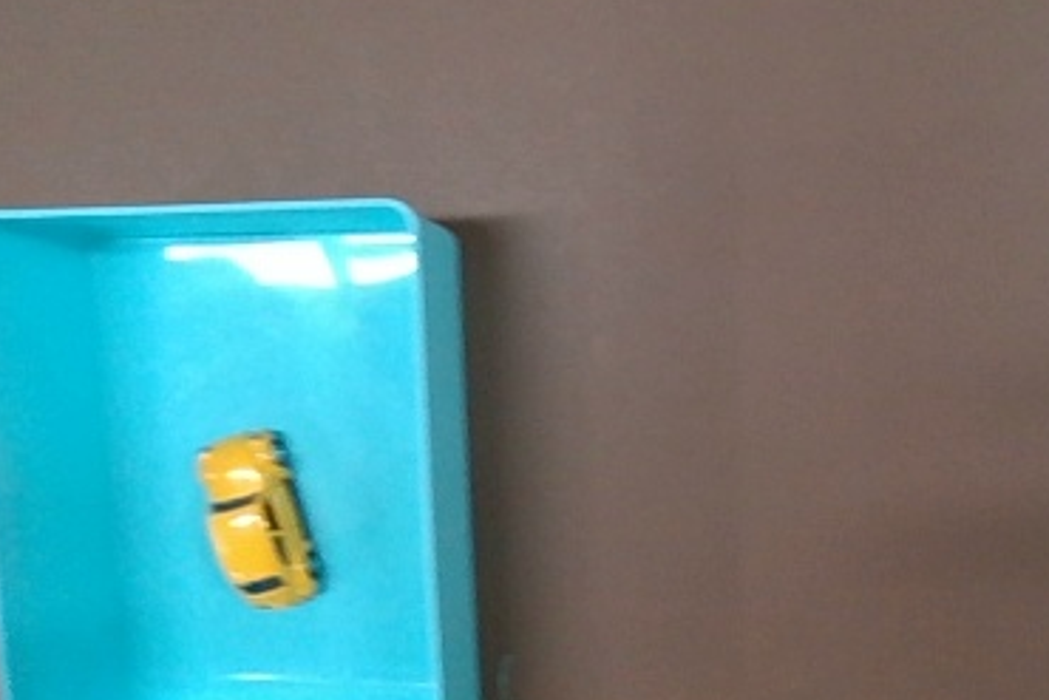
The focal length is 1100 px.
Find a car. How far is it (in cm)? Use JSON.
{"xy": [262, 542], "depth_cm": 63.3}
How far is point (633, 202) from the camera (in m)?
0.616
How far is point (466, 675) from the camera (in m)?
0.626
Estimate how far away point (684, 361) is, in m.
0.626
